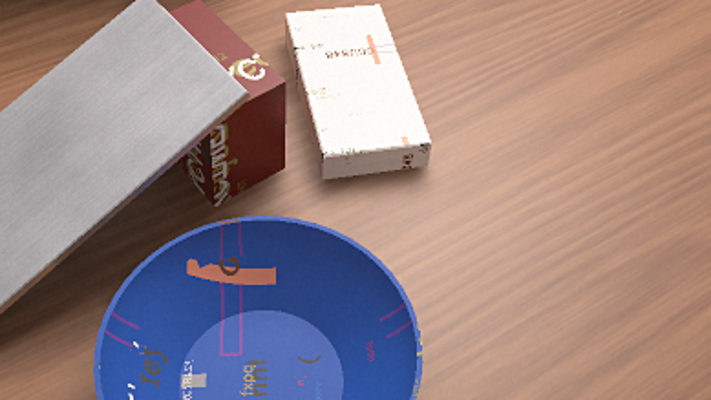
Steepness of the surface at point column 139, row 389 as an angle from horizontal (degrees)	44
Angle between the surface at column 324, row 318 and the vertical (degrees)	51
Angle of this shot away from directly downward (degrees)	39
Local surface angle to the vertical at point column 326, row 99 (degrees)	90
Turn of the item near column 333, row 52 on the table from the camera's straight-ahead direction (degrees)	18
